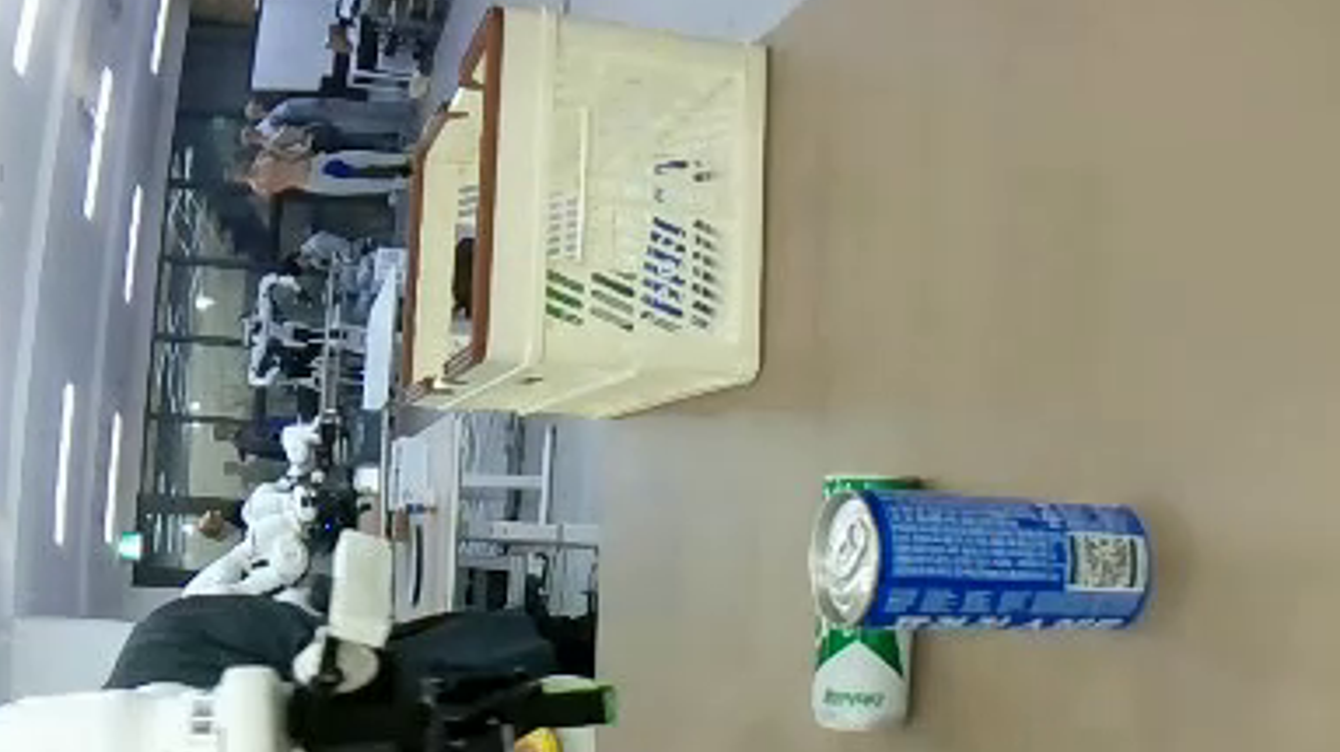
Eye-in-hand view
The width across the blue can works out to forty-nine millimetres.
